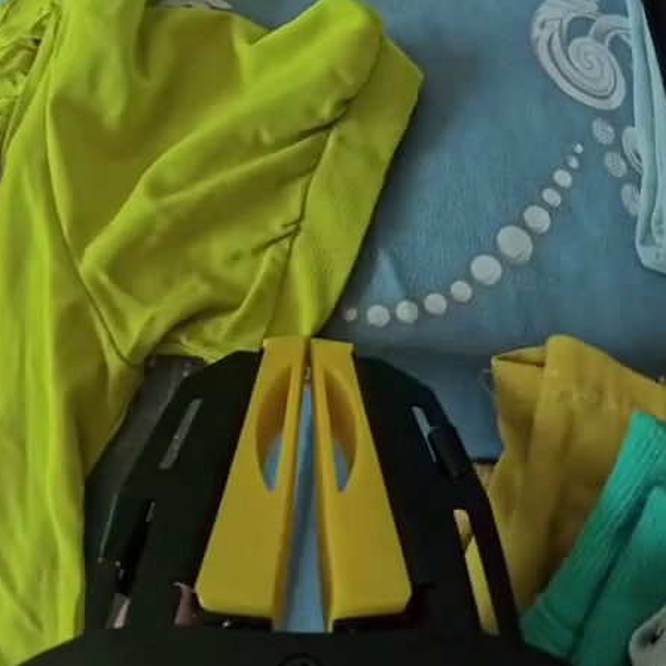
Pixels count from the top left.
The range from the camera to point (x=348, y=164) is 8.0 in.
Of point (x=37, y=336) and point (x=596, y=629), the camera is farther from point (x=37, y=336).
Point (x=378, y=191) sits 8.1 in from the camera.
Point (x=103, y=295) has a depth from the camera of 7.7 in.
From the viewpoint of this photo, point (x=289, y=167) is 8.0 in away.
